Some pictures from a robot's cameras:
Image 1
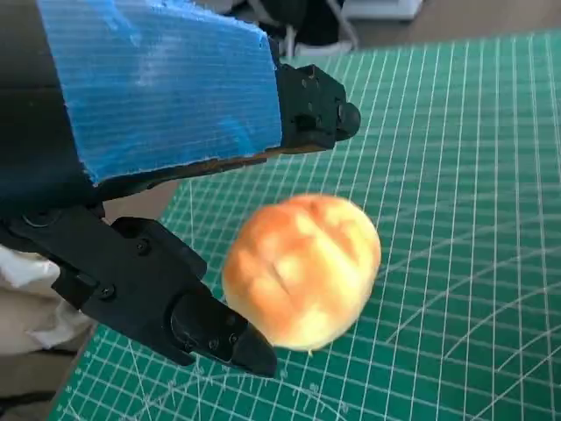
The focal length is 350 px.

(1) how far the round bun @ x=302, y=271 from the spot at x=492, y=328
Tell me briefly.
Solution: Around 3.5 inches, point to point.
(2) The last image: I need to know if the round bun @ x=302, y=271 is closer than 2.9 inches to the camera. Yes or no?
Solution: no
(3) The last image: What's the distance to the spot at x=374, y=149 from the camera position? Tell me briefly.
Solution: 9.0 inches or so.
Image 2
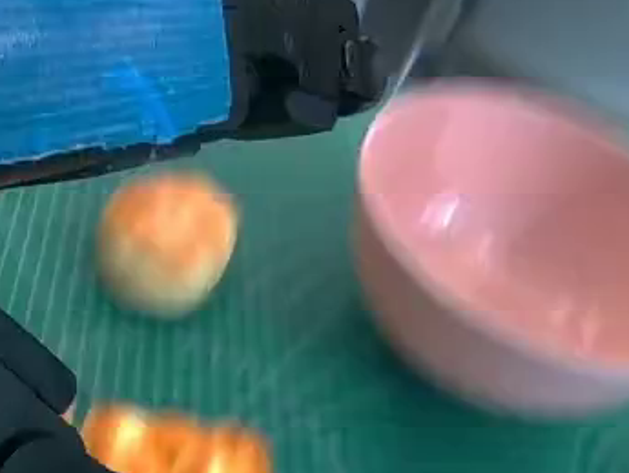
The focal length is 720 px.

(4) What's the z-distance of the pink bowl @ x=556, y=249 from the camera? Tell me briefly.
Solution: Somewhere near 17.3 inches.
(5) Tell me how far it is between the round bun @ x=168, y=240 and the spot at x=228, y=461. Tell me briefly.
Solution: About 4.7 inches.
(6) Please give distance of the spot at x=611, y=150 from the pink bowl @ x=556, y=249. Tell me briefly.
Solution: Best guess: 2.5 inches.
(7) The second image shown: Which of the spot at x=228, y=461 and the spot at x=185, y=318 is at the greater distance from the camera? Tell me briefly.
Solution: The spot at x=185, y=318, I'd say.
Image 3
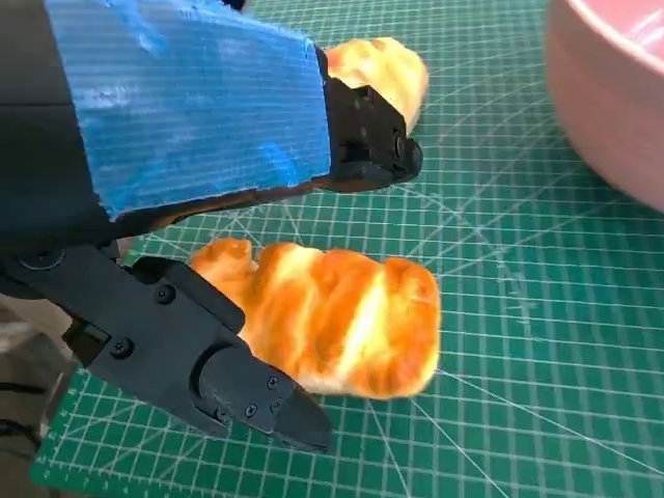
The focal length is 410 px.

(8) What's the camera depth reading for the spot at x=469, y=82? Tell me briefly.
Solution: 10.7 inches.
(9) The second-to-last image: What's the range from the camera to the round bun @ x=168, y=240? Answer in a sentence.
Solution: It's about 13.5 inches away.
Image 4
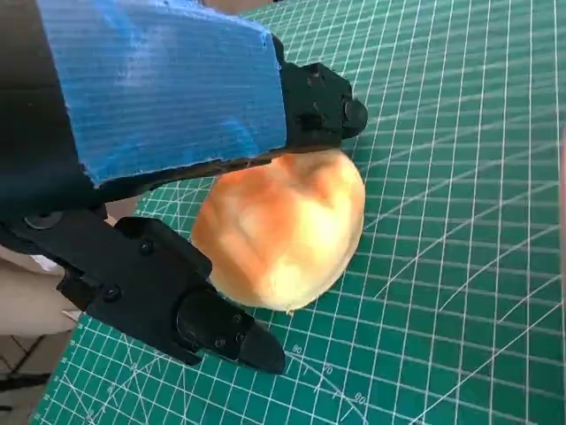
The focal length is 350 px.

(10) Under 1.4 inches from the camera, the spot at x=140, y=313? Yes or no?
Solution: no
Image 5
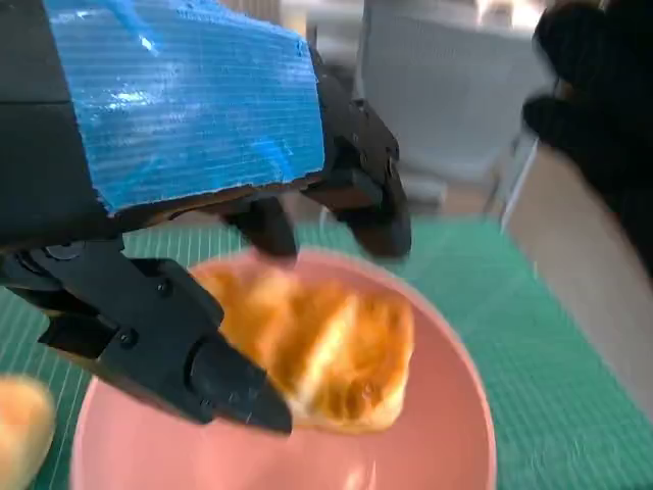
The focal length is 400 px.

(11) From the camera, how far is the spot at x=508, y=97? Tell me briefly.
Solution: About 42.2 inches.
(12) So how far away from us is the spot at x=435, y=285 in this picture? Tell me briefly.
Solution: Maybe 15.8 inches.
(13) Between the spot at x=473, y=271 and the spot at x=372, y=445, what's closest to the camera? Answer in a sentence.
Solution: Pretty sure it's the spot at x=372, y=445.
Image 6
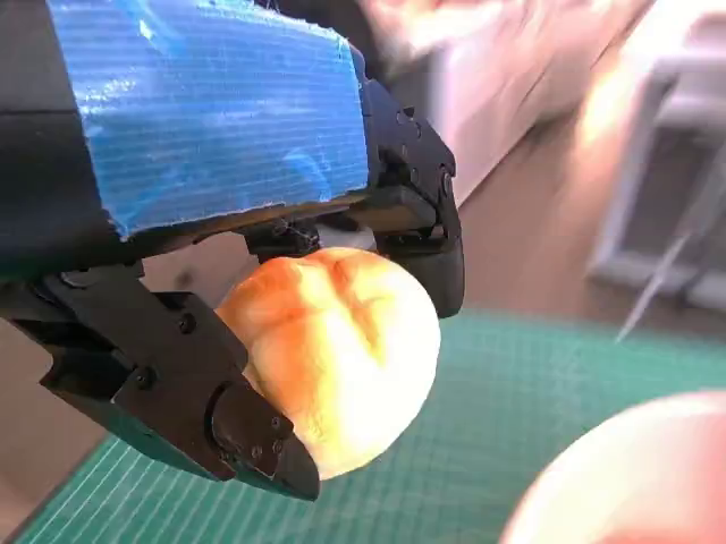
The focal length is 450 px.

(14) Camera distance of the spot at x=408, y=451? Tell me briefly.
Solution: Roughly 10.3 inches.
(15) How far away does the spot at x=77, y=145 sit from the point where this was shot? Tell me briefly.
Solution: 2.0 inches or so.
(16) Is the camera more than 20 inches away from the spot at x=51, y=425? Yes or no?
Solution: no
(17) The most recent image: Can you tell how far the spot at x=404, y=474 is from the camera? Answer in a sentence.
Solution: It's about 9.8 inches away.
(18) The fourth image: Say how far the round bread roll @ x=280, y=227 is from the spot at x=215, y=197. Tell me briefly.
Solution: Around 1.3 inches.
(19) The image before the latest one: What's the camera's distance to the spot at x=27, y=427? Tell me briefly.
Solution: Roughly 8.9 inches from the viewpoint.
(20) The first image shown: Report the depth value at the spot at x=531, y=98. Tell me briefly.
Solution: Depth: 8.4 inches.
